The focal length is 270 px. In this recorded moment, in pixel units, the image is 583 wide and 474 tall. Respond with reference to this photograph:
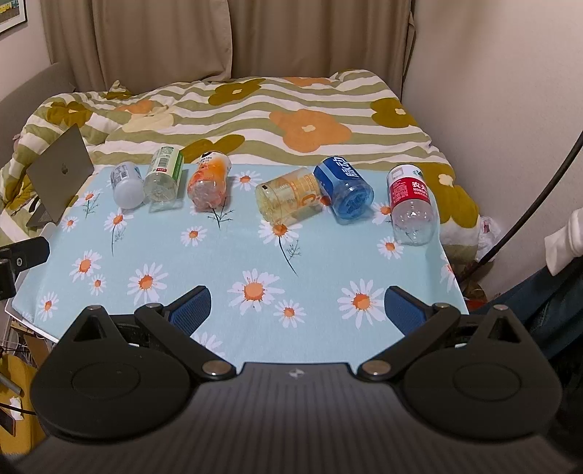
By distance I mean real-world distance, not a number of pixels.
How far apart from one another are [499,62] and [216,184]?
905 millimetres

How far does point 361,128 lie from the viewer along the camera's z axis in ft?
3.01

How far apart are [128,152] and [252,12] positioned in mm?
958

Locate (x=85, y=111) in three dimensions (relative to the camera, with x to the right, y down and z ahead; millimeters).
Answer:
(-945, -509, 876)

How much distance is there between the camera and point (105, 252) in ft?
1.15

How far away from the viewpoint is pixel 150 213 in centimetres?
40.7

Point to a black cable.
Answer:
(533,206)

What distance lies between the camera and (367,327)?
0.29 m

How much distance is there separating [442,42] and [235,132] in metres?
0.95

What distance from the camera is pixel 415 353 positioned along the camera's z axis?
60mm

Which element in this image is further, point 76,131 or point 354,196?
point 76,131

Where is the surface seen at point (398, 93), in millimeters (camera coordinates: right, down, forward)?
(590, -740, 1330)

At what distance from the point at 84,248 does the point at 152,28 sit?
4.499 ft

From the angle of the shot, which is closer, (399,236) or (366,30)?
(399,236)

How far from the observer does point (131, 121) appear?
943 millimetres

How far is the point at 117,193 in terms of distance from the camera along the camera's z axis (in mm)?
378

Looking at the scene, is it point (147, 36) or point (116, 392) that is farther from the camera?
point (147, 36)

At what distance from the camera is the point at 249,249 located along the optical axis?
1.195 ft
